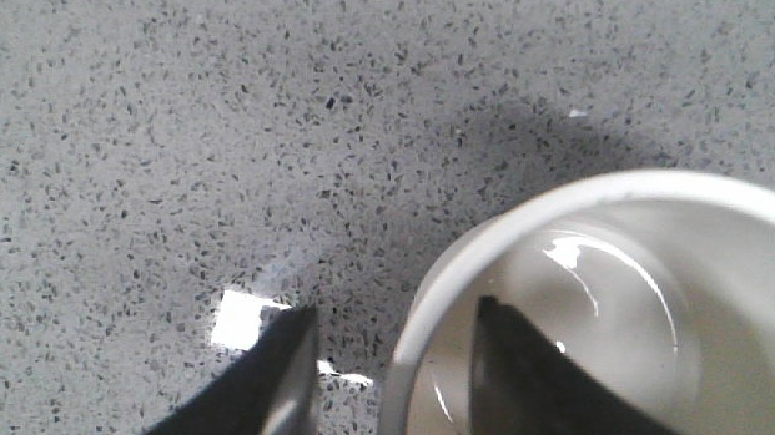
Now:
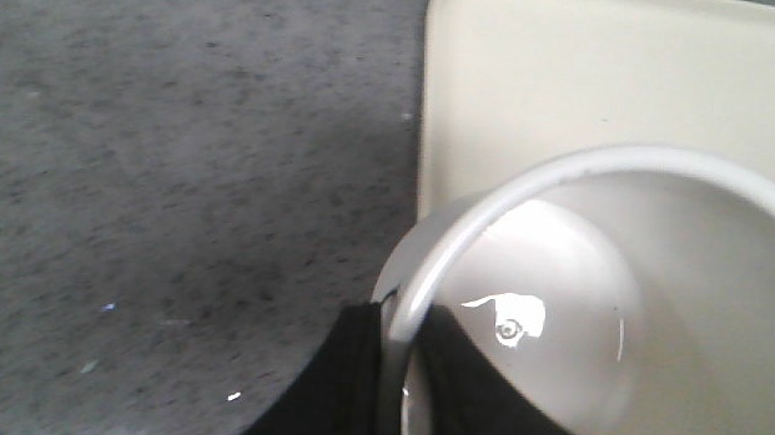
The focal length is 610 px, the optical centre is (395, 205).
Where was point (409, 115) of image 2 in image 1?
out of view
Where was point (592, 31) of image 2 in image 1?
out of view
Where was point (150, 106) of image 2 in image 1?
out of view
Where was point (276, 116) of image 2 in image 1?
out of view
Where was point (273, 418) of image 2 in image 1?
on the gripper
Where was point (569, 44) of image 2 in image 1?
out of view
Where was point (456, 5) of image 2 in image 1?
out of view
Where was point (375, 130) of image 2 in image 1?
out of view
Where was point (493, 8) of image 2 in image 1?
out of view
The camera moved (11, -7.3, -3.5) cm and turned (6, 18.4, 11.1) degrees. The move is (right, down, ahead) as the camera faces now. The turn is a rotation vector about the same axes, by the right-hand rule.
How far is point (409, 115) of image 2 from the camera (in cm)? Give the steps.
In image 1: out of view, so can't triangulate
Estimated depth ≈ 28.6 cm
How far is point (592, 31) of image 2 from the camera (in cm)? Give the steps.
In image 1: out of view, so can't triangulate
Estimated depth ≈ 31.9 cm
